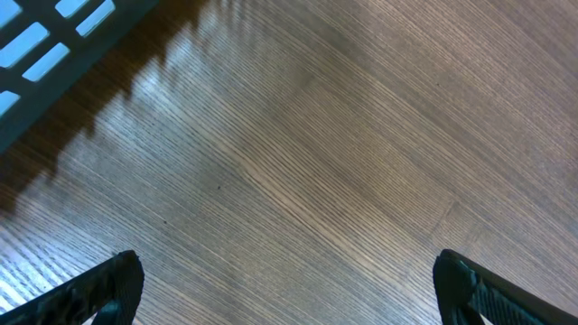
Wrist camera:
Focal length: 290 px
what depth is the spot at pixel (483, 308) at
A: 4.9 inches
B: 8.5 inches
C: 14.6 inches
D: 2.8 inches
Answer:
D
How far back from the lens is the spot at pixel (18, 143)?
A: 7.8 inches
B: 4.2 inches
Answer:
A
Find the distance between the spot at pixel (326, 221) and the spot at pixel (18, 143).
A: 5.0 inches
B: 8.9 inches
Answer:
B
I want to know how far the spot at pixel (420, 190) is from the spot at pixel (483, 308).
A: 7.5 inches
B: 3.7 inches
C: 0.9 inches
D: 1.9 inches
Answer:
A
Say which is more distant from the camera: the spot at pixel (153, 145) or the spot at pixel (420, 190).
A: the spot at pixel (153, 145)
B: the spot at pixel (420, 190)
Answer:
B
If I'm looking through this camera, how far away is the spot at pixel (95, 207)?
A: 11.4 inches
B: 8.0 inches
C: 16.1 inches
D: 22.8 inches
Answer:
B
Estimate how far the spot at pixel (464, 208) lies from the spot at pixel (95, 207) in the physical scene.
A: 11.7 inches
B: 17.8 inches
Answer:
A
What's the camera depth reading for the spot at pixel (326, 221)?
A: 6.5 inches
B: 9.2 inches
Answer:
B
